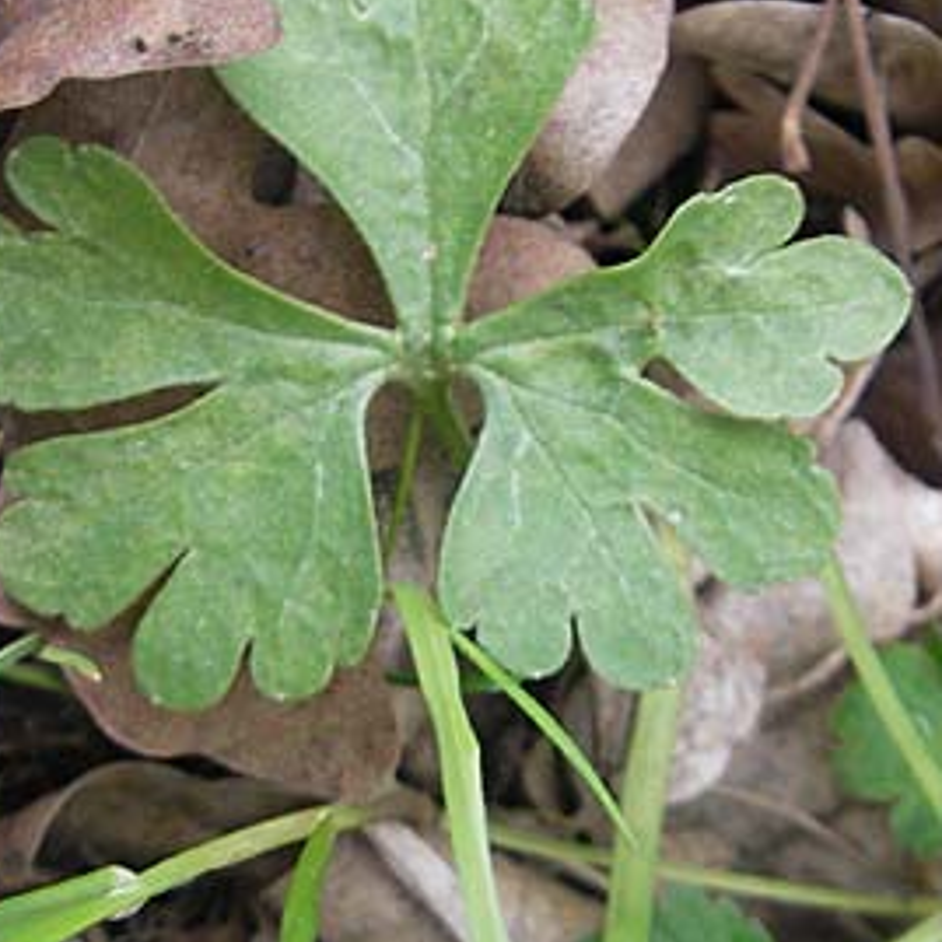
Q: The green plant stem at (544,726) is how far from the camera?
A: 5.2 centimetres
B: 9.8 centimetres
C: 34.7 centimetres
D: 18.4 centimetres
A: D
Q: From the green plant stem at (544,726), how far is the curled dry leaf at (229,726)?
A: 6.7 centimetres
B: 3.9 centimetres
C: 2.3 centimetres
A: C
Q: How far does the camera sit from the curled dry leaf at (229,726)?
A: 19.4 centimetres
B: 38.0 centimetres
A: A
